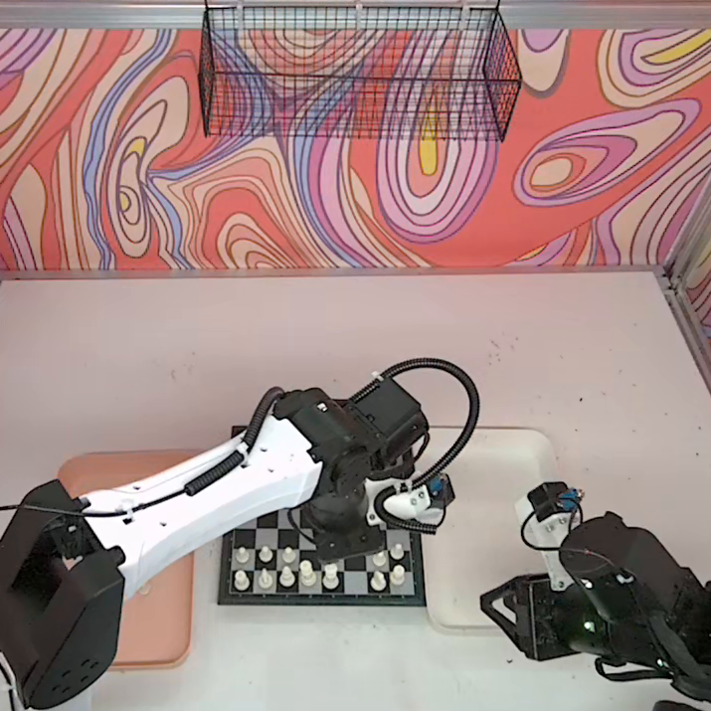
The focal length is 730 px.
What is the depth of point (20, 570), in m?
0.473
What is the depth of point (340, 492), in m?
0.614
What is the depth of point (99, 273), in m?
1.267
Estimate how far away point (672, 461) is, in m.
1.017
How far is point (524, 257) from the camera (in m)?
1.272
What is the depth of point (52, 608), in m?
0.453
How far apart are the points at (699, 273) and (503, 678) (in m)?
0.791
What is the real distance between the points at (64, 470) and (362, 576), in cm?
40.4
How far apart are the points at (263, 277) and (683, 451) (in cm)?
70.4
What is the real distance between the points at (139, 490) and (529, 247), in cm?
95.3
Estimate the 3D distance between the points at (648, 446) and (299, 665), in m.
0.574
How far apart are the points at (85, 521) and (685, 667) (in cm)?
42.9
